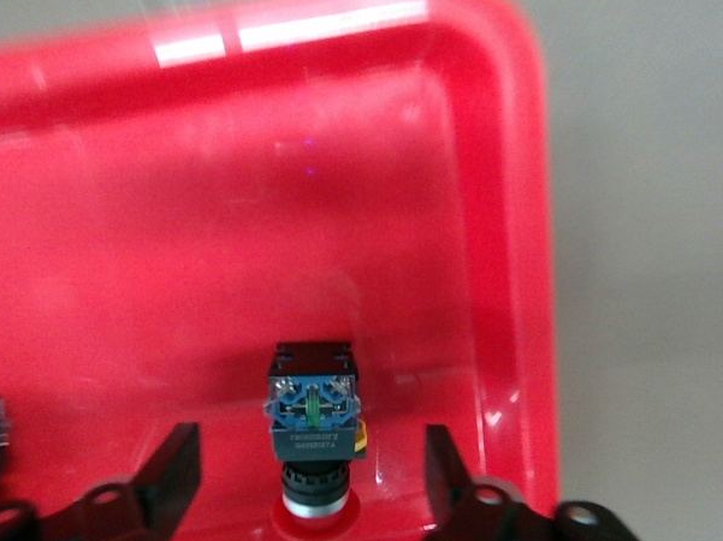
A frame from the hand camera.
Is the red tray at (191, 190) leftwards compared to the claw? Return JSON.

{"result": true}

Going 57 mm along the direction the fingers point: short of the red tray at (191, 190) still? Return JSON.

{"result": false}

